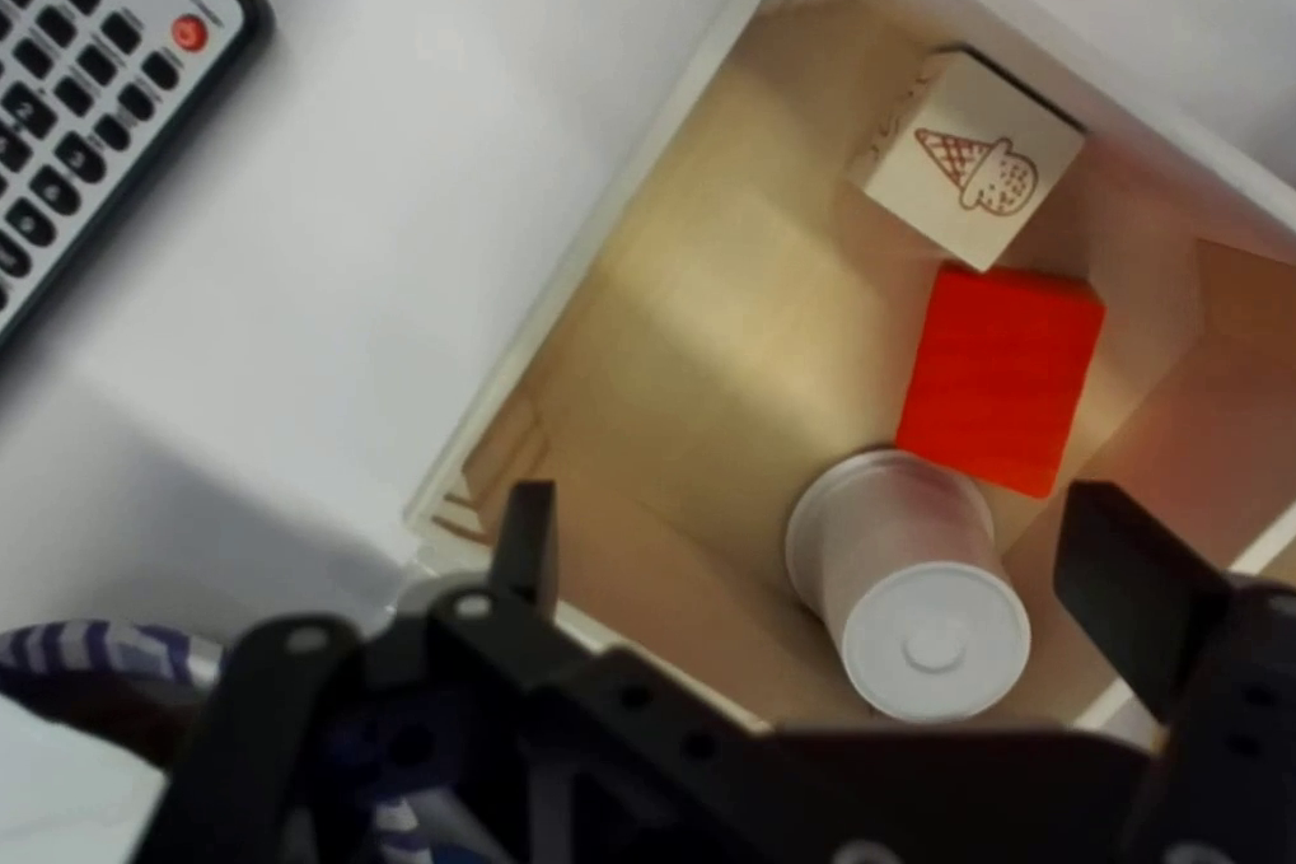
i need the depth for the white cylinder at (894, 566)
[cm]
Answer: ~18.8 cm
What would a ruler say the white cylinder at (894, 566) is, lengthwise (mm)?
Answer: ~63 mm
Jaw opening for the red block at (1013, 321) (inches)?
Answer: ~1.4 in
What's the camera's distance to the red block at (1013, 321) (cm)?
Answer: ~19.8 cm
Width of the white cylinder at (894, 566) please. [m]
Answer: ~0.040 m
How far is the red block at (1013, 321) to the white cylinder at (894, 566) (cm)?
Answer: ~5.8 cm
